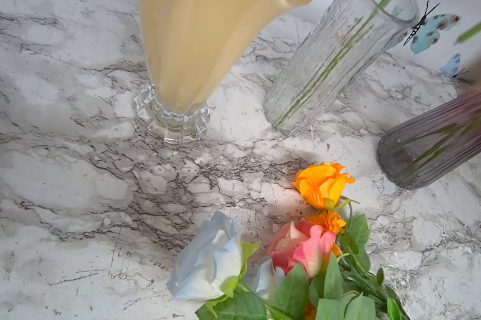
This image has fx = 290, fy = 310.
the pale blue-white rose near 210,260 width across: 4 centimeters
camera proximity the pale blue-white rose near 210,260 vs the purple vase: The pale blue-white rose
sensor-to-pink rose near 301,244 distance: 28 centimeters
